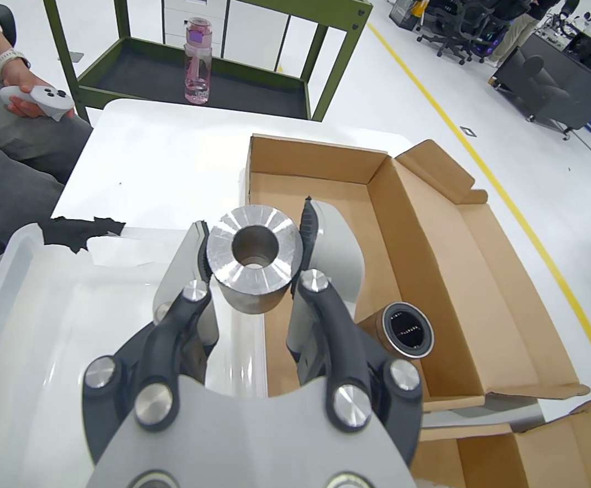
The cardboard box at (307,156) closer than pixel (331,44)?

yes

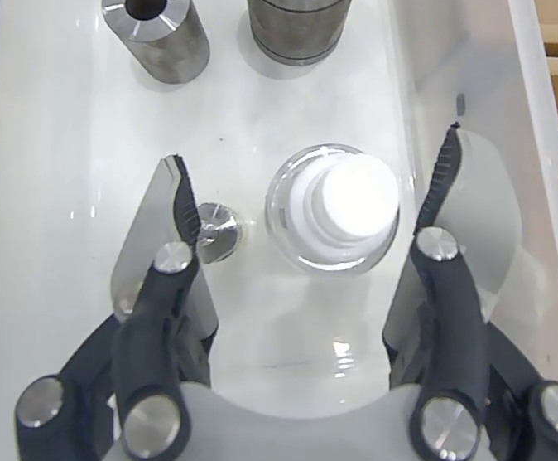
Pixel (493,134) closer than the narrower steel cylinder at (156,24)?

yes

